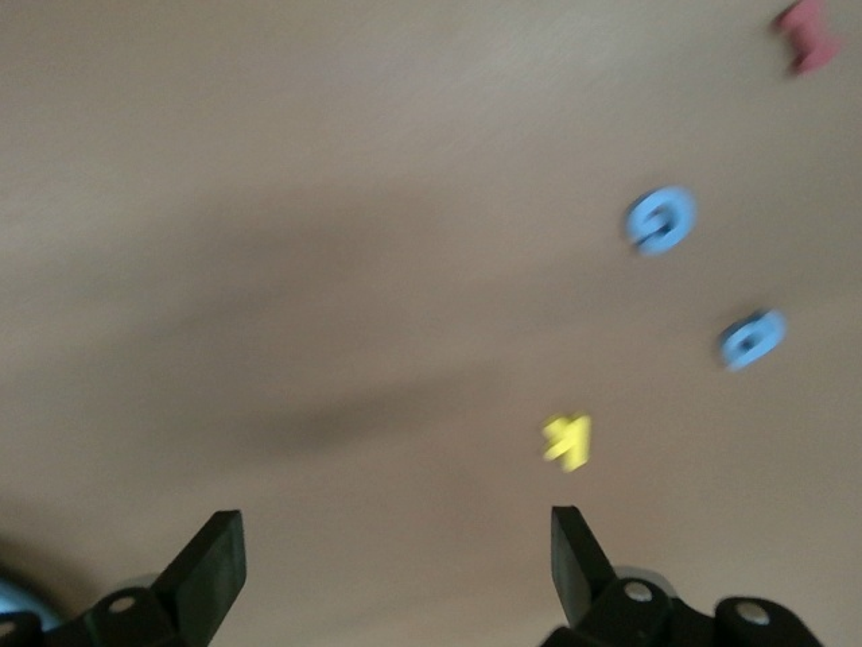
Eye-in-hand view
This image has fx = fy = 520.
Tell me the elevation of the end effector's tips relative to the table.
13.5cm.
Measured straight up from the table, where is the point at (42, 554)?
0.0cm.
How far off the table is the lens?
27.2cm.
